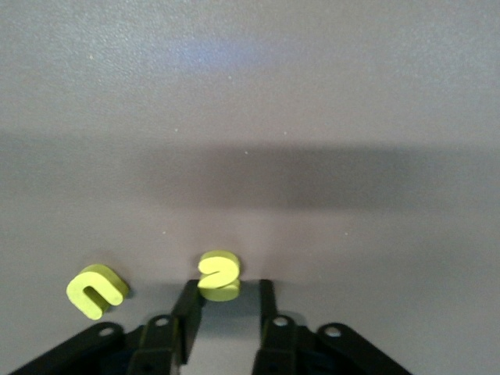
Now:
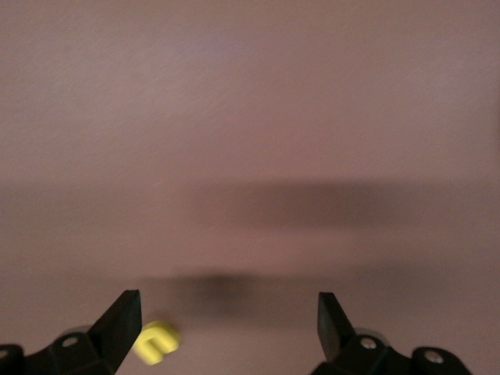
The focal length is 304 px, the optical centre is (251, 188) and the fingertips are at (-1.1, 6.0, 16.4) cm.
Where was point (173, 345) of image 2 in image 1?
[116, 297]
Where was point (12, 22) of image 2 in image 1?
out of view
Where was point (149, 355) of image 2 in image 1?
[83, 308]
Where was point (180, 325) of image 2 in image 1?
[126, 272]
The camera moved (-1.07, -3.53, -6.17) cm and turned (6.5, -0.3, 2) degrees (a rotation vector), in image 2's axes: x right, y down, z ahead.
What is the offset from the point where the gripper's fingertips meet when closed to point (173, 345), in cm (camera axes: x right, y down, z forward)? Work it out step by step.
In image 1: (116, 297)
Lens distortion: small
Corrected for the turn = (116, 297) rotated by (-6.5, 0.3, -2) degrees = (116, 342)
Parallax in x = 116 - 173 = -57 px
Pixels from centre = 116 - 251 = -135 px
Depth = (focal length * move right - pixels from centre * move ahead) / parallax = (304 * (-1.07) - (-135) * (-6.17)) / (-57) = (-325.28 - 832.95) / (-57) = -1158.23 / (-57) = 20.3 cm
Right of the camera: about -5.3 cm
Down from the camera: about 10.6 cm
From the fingertips = (right, down, depth) - fingertips = (-5.3, 10.6, 20.3) - (-1.1, 6.0, 16.4) = (-4.2, 4.6, 3.9) cm
Between the fingers? no
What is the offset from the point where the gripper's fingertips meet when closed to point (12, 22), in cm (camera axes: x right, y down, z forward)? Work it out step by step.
In image 1: out of view, so can't triangulate
Estimated depth: about 17.9 cm
Right of the camera: about -14.2 cm
Down from the camera: about -9.9 cm
From the fingertips = (right, down, depth) - fingertips = (-14.2, -9.9, 17.9) - (-1.1, 6.0, 16.4) = (-13.1, -15.9, 1.5) cm
Between the fingers? no
